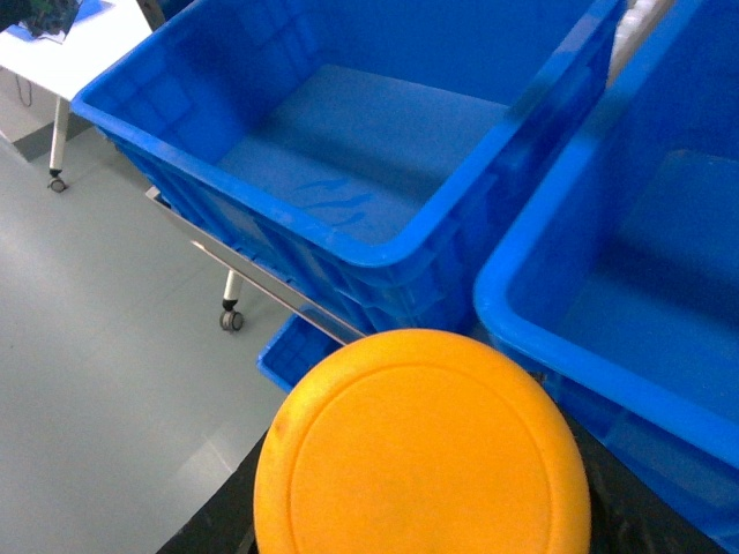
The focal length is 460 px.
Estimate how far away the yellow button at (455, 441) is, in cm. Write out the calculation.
True span ~ 4.3 cm
Edges: (265, 441), (574, 441)
Apparent span = 574 - 265 = 309 px
Distance = focal length * true span / apparent span = 460 * 4.3 / 309 = 6.4 cm
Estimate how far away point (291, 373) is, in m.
0.96
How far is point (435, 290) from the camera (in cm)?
30.1
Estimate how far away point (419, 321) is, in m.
0.32
